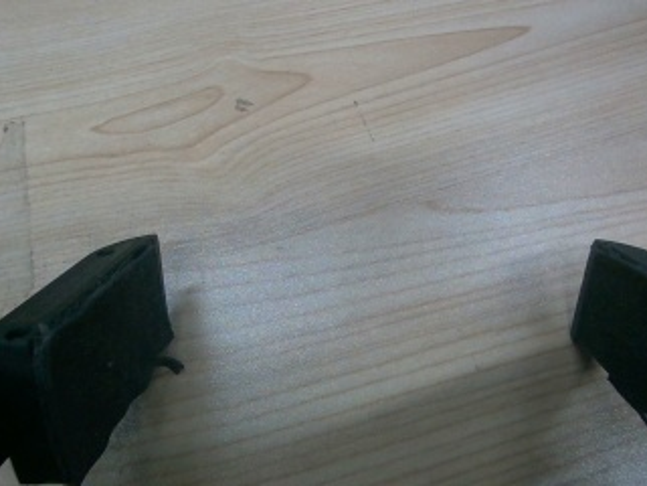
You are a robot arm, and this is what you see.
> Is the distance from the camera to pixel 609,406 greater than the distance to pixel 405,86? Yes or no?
no
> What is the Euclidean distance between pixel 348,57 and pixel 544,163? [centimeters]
about 6 cm
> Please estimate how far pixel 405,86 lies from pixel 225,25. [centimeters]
about 5 cm
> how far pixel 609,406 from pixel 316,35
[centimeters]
about 11 cm
